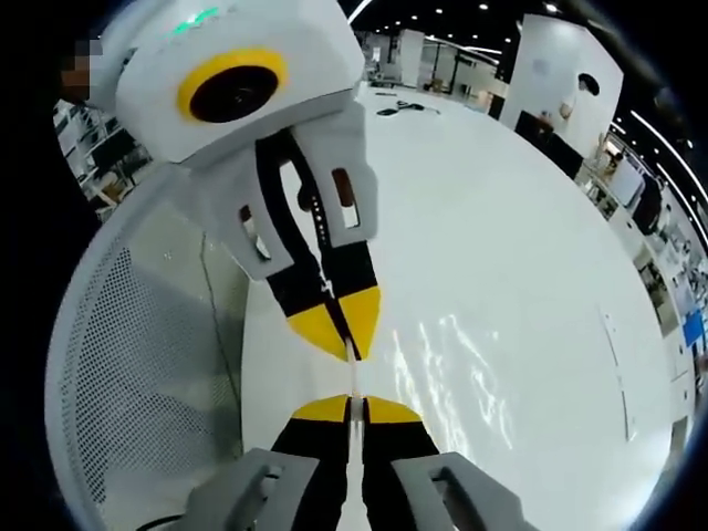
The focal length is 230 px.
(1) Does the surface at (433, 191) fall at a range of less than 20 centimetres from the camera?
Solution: no
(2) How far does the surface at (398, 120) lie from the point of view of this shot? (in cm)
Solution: Depth: 62.7 centimetres.
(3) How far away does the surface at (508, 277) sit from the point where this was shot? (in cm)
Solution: 27.8 centimetres.
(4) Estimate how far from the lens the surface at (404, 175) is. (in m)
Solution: The surface at (404, 175) sits about 0.397 metres away.
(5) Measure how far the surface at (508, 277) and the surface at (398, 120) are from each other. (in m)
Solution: Looks like 0.640 metres.
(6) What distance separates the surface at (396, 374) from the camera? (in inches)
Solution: 8.0 inches, roughly.
